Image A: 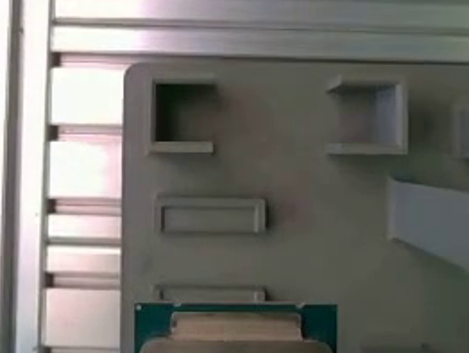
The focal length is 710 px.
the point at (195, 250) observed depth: 38.0 centimetres
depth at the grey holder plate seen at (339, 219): 38.5 centimetres
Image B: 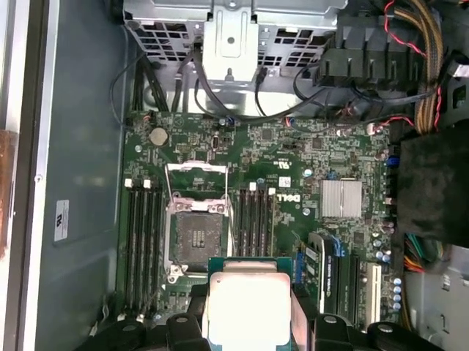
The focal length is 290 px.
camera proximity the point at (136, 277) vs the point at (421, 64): the point at (421, 64)
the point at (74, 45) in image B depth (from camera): 22.1 centimetres
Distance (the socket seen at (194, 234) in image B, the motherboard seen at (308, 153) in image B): 15.8 centimetres
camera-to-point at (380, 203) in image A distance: 38.6 centimetres
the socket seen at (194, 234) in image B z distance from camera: 32.7 centimetres
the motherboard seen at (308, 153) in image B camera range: 33.4 centimetres
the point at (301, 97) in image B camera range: 32.1 centimetres
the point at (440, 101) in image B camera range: 26.0 centimetres
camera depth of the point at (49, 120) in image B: 18.2 centimetres
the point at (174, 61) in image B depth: 34.2 centimetres
